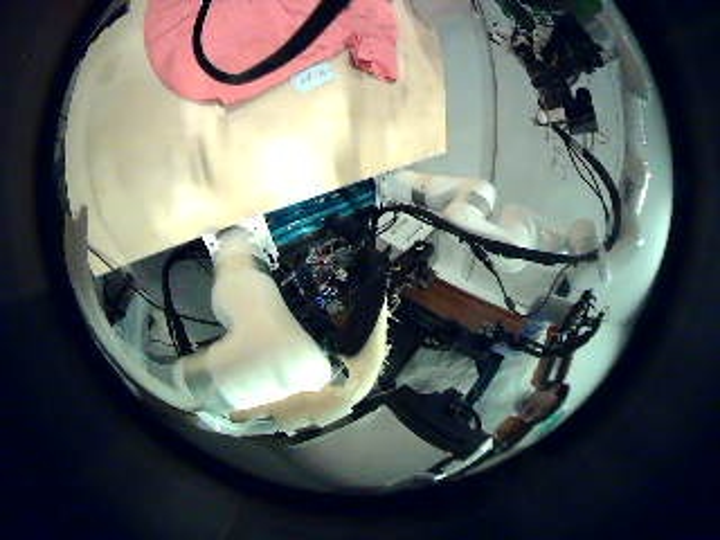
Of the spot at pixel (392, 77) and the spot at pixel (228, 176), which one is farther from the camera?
The spot at pixel (392, 77)
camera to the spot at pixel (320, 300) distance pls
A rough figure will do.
Approximately 21 inches
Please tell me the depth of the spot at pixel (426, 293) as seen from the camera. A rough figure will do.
Approximately 49 inches
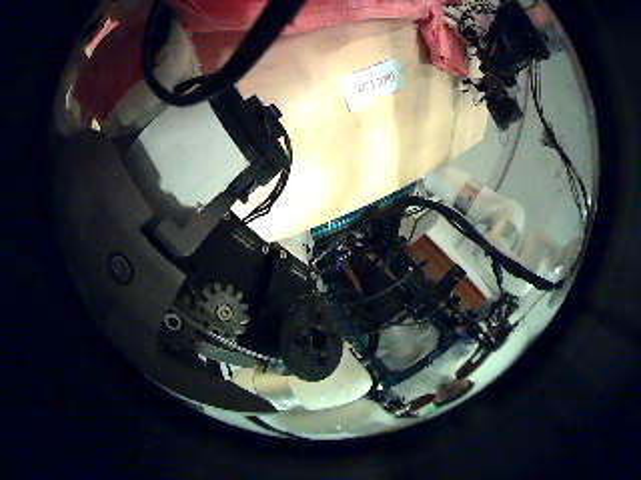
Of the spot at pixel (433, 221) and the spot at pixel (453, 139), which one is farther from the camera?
The spot at pixel (433, 221)
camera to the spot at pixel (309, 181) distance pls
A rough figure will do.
Approximately 8 inches
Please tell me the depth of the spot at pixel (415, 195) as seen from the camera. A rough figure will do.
Approximately 16 inches
